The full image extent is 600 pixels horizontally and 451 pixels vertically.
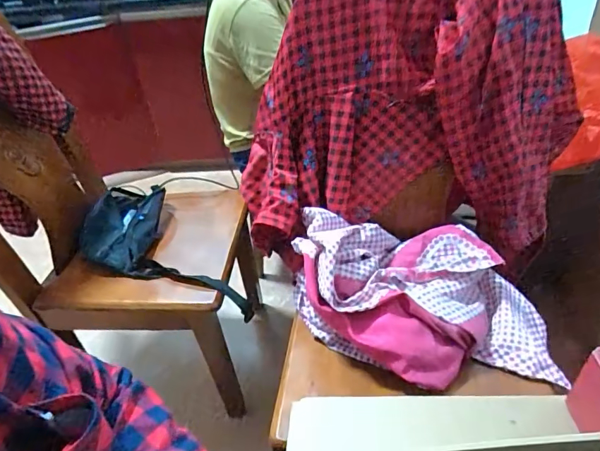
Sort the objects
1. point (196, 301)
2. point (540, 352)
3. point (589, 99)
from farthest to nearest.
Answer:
point (589, 99) → point (196, 301) → point (540, 352)

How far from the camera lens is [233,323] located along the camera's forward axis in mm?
1382

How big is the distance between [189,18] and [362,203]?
150.4 centimetres

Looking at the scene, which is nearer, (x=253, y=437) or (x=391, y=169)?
(x=391, y=169)

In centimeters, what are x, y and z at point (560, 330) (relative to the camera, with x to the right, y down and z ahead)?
(66.2, 26.6, 103.8)

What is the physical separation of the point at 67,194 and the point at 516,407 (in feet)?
3.195

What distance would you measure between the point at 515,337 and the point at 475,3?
52.5 centimetres

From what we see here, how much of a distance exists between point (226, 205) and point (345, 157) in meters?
0.468

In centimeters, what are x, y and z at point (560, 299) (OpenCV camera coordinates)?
(67.2, 19.0, 105.4)

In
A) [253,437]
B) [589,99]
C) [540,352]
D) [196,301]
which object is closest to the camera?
[540,352]

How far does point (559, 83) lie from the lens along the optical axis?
0.699 m

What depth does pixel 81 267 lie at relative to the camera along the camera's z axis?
903 mm

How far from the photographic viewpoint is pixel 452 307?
664 mm

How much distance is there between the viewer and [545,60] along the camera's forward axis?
67.2 cm

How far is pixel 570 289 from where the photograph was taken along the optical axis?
1.041m

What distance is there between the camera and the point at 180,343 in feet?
3.473

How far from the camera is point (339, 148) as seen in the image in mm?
751

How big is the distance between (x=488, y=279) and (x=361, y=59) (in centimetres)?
45.9

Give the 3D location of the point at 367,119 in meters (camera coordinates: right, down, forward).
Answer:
(0.120, -0.188, 0.727)

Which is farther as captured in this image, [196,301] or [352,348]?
[196,301]

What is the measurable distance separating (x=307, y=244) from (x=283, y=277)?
800 millimetres

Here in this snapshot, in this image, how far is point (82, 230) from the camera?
0.915 m

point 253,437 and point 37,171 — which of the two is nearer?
point 37,171
